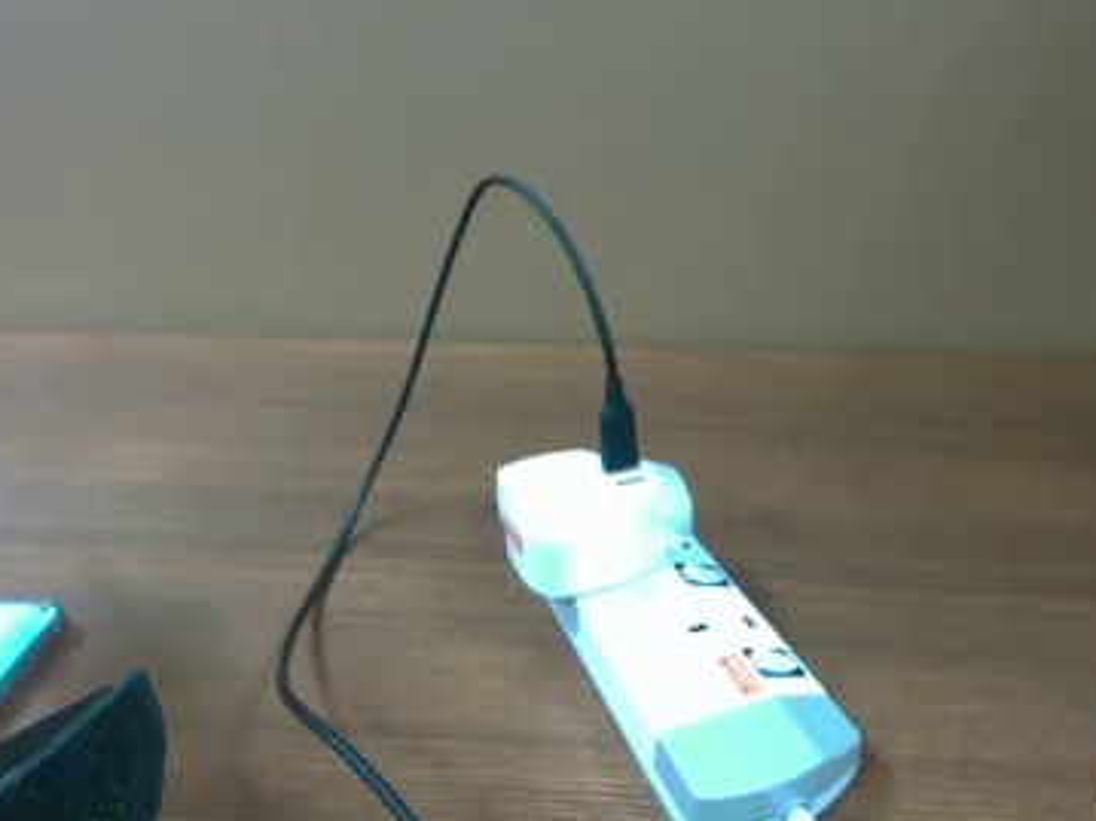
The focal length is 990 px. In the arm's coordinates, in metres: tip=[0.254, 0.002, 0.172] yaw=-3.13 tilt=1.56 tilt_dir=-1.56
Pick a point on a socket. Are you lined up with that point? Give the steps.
Socket: pixel (682, 651)
Going straight down, the gripper lands: below the picture
Offset right in the picture ≈ 0.017 m
Offset up in the picture ≈ 0.199 m
Picture right, in the arm's axes = (cos(yaw), sin(yaw)) = (cos(-3.13), sin(-3.13)) = (-1.000, -0.012)
Picture up, in the arm's axes = (-sin(yaw), cos(yaw)) = (0.012, -1.000)
Move = offset right * picture right + offset up * picture up = 0.017 * (-1.000, -0.012) + 0.199 * (0.012, -1.000) = (-0.015, -0.199) m
Target = tip + move = (0.254, 0.002) + (-0.015, -0.199) = (0.239, -0.197) m
Distance to move = sqrt((-0.015)^2 + (-0.199)^2) = 0.200 m
Lined up (within 0.02 m)? 0.200 >= 0.02, so no
